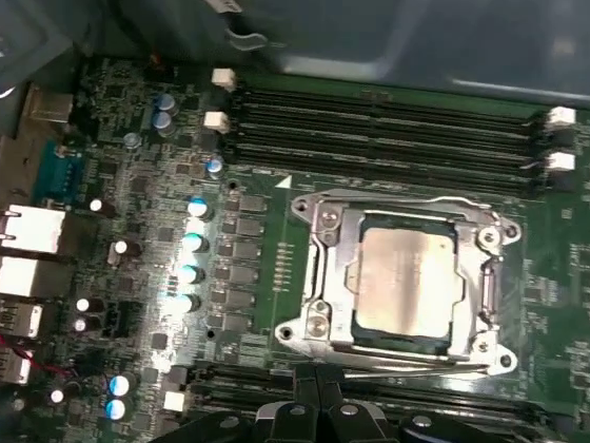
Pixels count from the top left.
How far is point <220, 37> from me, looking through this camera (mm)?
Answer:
182 mm
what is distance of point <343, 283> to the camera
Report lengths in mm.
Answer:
179 mm
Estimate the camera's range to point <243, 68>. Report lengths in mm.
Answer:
201 mm
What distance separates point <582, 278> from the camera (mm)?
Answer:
187 mm
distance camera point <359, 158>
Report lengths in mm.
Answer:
194 mm
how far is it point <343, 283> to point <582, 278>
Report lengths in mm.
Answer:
108 mm
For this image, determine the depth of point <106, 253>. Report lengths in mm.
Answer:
187 mm
